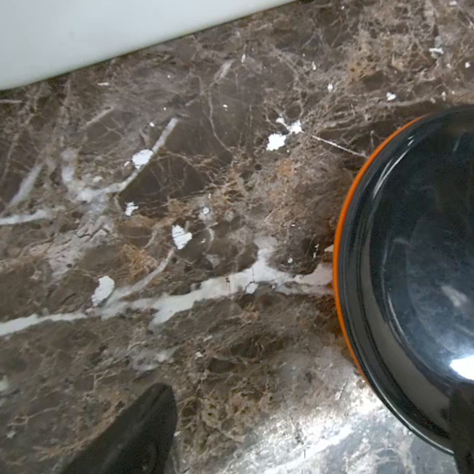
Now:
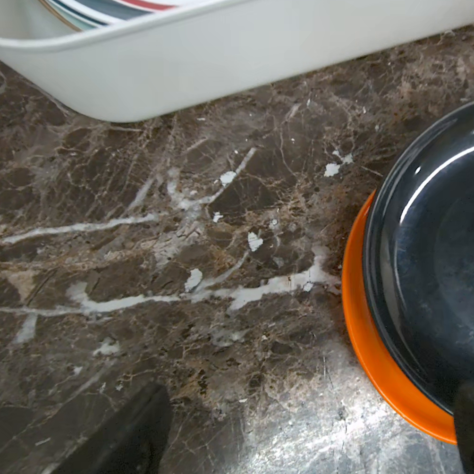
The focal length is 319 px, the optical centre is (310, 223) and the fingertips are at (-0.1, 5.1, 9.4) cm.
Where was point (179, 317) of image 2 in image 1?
[86, 339]
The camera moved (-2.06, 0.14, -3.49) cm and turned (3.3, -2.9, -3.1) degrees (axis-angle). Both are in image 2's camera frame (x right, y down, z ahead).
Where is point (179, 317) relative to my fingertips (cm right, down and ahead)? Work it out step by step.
Match in image 1: (86, 339)
Lens distortion: small
Without the rotation = (86, 339) rotated by (-3.3, 2.9, 3.1) degrees = (99, 344)
Parallax in x = 99 - 179 = -80 px
Pixels from centre = 99 - 310 = -211 px
Depth = (focal length × move right - pixels from centre × move ahead) / parallax = (319 × (-2.06) - (-211) × (-3.49)) / (-80) = (-657.14 - 736.39) / (-80) = -1393.53 / (-80) = 17.4 cm
Right of the camera ≈ -7.2 cm
Down from the camera ≈ 4.8 cm
Offset = (right, down, depth) - fingertips = (-7.2, 4.8, 17.4) - (-0.1, 5.1, 9.4) = (-7.1, -0.3, 8.0) cm
Between the fingers? no
